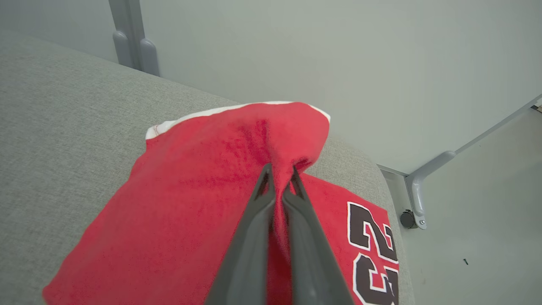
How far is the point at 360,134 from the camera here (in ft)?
2.215

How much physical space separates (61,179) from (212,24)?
435mm

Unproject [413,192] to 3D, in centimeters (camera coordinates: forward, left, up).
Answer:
(73.3, -50.7, -14.5)

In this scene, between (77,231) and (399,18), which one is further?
(399,18)

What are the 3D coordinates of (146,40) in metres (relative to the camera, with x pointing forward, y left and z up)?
(0.519, 0.314, 0.283)

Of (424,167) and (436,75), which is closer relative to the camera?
(436,75)

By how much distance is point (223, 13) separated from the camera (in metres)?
0.453

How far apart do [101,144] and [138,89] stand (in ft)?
0.330

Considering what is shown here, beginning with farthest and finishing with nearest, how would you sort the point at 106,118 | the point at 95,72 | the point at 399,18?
the point at 399,18
the point at 95,72
the point at 106,118

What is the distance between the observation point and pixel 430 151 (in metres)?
0.688

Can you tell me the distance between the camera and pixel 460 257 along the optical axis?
0.659 meters

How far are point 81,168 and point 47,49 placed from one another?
0.216 meters

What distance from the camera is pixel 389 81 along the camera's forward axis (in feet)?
1.718

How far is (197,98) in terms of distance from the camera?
0.301m

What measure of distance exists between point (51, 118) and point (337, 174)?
345mm

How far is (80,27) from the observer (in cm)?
51.1

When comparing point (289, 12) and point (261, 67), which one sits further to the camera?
point (261, 67)

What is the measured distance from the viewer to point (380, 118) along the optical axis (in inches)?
24.19

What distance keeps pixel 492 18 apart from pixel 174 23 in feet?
2.220

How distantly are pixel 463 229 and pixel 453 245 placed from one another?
0.081 meters

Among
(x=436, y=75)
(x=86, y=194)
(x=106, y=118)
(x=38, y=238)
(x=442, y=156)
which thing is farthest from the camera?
(x=442, y=156)

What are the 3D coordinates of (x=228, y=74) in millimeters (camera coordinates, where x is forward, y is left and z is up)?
(568, 114, 209)

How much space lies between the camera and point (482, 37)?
41.6cm
